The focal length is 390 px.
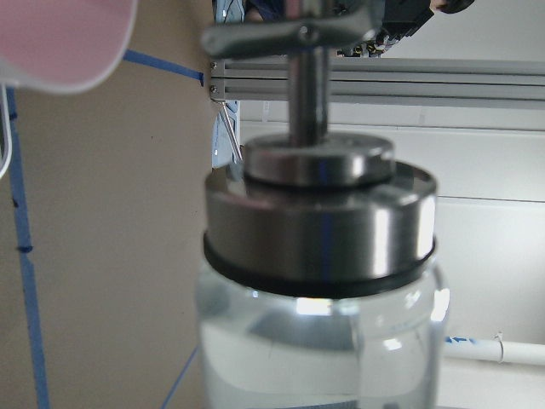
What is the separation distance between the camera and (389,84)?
539 mm

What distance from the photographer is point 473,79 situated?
0.527 m

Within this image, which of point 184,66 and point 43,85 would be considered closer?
point 43,85

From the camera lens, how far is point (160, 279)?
44.7cm

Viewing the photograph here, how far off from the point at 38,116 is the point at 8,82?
18.4cm

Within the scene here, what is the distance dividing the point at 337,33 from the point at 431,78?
0.329 m

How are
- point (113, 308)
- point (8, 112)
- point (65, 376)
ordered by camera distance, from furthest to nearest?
point (113, 308)
point (65, 376)
point (8, 112)

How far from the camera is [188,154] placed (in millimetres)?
516

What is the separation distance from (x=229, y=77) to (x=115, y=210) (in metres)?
0.300

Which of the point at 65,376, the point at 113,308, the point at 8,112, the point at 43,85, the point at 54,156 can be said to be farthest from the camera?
the point at 113,308

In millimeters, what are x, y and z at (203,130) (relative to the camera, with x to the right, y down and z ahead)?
(-101, -105, 571)

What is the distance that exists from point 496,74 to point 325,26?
1.255 feet

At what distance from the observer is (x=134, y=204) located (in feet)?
1.223

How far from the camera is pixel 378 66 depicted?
0.535 meters

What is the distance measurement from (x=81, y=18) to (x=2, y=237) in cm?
16.8

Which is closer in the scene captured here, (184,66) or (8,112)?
(8,112)

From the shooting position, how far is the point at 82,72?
91 millimetres

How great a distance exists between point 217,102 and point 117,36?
50.0 centimetres

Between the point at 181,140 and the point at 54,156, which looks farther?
the point at 181,140

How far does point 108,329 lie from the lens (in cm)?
34.0

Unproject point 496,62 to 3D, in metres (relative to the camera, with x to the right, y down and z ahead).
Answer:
(0.296, -0.187, 0.523)

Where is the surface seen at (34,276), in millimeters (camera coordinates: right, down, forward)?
(-150, 46, 247)

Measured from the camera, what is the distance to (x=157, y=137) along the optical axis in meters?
0.416
